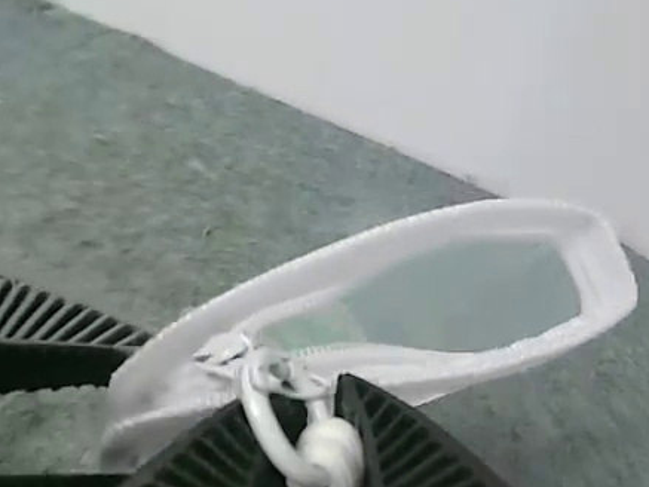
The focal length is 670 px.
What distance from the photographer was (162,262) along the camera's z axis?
0.414m

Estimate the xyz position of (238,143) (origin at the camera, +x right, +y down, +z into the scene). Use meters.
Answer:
(-0.064, -0.075, 0.504)

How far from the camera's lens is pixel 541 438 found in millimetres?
347

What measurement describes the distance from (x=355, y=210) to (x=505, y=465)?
210mm

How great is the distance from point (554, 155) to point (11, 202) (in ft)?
1.247

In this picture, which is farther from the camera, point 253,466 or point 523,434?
point 523,434

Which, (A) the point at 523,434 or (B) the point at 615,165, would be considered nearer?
(A) the point at 523,434

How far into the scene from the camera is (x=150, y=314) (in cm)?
38.7

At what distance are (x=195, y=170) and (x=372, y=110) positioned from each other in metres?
0.164

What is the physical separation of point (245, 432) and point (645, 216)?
47.3 centimetres

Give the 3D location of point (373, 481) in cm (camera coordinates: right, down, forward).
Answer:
(0.7, 3.6, 10.0)

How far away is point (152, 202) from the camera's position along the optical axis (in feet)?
1.455

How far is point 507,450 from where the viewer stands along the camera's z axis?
0.340m

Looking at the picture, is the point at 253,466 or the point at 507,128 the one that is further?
the point at 507,128

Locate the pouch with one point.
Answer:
(450, 293)

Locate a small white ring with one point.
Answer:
(314, 447)

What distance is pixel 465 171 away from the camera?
54.9 cm

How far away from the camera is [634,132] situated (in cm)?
47.4

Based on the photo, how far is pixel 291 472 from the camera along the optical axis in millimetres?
107
